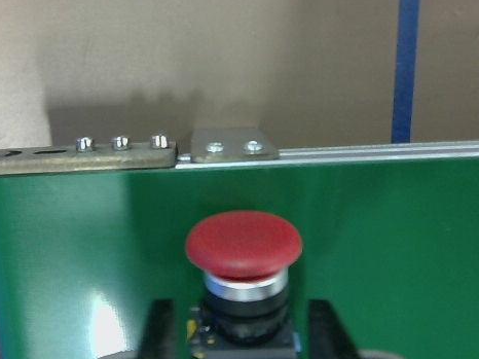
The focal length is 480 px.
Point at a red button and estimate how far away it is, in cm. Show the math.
Location: (245, 246)
Edges: (186, 245), (301, 245)
Size in the image = 301 - 186 = 115 px
Actual size ≈ 4.3 cm
Depth = focal length × actual size / size in the image = 480 × 4.3 / 115 = 17.9 cm
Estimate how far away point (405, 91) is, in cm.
25.2
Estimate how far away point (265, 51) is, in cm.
24.6
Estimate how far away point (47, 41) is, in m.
0.24
